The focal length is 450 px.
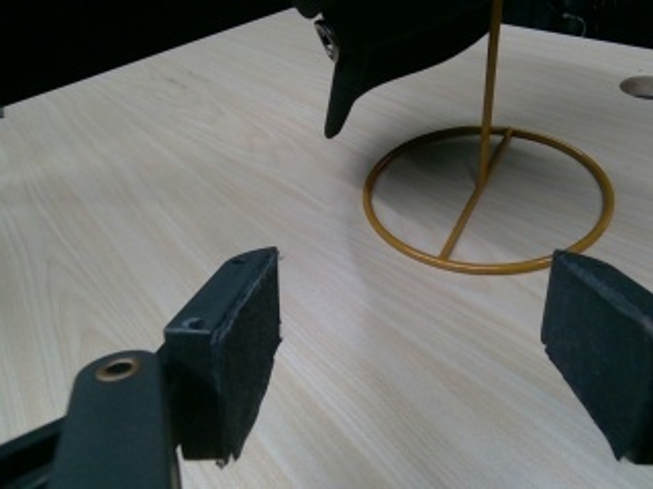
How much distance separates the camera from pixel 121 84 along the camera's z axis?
56.7 centimetres

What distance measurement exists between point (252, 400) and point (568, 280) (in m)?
0.07

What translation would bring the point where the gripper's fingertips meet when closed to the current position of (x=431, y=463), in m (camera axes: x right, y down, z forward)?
(0.022, 0.080, 0.060)

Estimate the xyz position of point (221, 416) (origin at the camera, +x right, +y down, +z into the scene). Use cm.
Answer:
(-1.6, 2.7, 7.1)

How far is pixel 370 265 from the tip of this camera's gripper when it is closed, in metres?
0.15

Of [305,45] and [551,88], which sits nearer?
[551,88]

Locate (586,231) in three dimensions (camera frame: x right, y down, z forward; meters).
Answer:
(0.153, -0.008, 0.247)

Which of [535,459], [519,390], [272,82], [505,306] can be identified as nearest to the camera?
[535,459]

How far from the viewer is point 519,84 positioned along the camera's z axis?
15.59 inches

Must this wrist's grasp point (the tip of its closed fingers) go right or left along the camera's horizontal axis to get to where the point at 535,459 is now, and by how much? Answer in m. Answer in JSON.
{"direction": "right", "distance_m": 0.061}

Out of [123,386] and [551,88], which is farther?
[551,88]

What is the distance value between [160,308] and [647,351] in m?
0.25

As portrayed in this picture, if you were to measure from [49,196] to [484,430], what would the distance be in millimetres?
374

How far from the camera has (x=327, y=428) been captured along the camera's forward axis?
0.19 m

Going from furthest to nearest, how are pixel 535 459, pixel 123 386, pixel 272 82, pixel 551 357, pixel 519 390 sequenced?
pixel 272 82 > pixel 519 390 > pixel 535 459 > pixel 551 357 > pixel 123 386

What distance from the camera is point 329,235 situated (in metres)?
0.28

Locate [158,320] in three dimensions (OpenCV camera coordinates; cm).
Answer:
(-9.3, 4.3, 25.6)

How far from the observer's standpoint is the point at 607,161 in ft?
0.96

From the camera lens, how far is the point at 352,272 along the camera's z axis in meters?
0.26

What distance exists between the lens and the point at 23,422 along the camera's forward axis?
8.78 inches

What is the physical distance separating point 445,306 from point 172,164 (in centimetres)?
27.1

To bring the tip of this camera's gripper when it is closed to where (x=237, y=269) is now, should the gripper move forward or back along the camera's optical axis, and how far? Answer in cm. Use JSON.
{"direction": "back", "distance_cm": 2.2}

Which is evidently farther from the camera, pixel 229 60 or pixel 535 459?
pixel 229 60

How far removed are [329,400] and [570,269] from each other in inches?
5.57

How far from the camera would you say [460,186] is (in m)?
0.30

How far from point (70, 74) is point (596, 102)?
27.43 inches

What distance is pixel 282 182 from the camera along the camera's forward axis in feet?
1.11
